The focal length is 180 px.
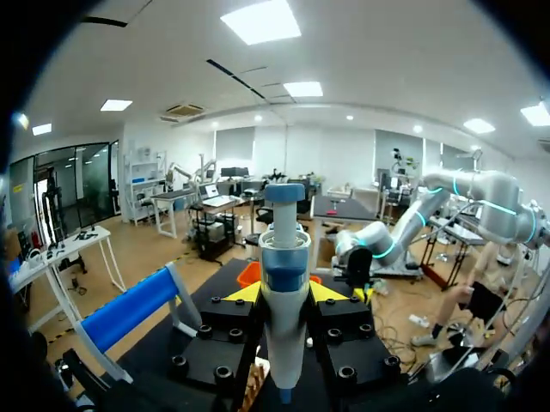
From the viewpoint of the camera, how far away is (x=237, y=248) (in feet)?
8.78

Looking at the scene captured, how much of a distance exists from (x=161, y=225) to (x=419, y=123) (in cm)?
602.1

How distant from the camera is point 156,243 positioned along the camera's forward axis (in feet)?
8.48

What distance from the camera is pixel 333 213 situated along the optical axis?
1924mm

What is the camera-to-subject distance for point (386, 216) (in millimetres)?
4345

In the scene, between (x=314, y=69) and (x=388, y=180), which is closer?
(x=314, y=69)

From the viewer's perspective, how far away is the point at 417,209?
60.1cm

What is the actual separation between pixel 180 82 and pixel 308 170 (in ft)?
13.44

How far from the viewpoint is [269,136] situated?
17.339ft

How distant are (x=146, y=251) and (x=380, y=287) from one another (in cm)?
334.1

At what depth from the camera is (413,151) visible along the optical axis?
4.22 metres

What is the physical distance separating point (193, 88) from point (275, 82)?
138.4 cm

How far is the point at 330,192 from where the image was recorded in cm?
355.0

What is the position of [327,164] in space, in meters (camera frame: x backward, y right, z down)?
(-5.024, 1.258, -1.458)

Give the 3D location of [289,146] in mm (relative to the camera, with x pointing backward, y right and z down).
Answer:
(-5199, 151, -2054)

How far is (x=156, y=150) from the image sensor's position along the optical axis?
385.8 centimetres

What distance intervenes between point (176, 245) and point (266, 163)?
3.81 m

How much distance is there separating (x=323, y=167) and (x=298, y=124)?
1.51 metres

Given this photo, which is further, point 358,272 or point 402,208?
point 402,208

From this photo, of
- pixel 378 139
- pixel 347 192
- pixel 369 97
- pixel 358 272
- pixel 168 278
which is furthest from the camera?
pixel 378 139

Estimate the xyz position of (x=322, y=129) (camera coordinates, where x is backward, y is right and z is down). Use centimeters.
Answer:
(-479.8, 111.5, -248.6)

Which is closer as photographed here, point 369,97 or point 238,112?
point 369,97

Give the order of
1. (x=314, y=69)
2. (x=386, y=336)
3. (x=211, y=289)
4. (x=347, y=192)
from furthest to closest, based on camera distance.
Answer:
(x=347, y=192) > (x=314, y=69) > (x=386, y=336) > (x=211, y=289)
